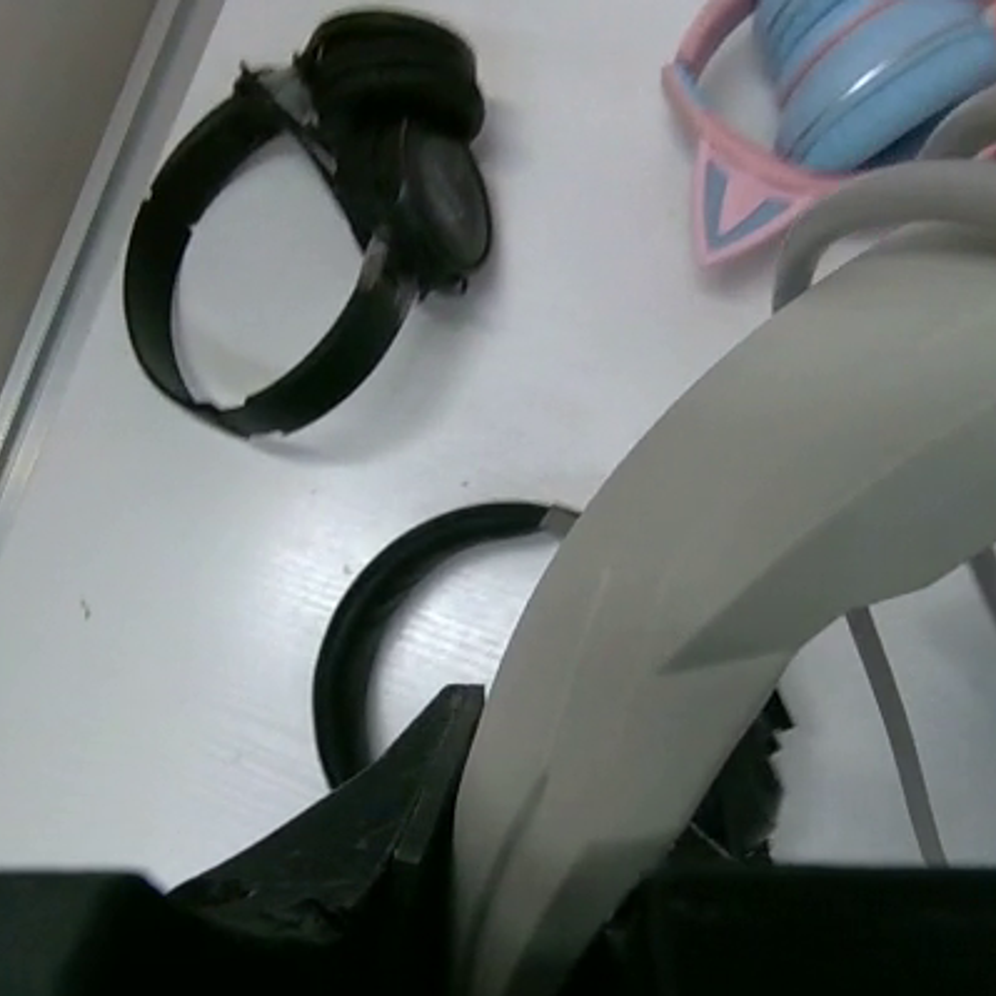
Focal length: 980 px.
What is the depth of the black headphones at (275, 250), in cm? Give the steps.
True size ~ 18.0 cm
Edges: (144, 373), (475, 65)
Apparent size = sqrt((475 - 144)**2 + (373 - 65)**2) = 452 px
Distance from the camera = focal length * true size / apparent size = 980 * 18.0 / 452 = 39.0 cm
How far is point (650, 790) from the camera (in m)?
0.080
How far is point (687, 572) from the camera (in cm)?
7.8
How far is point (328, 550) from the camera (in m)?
0.422
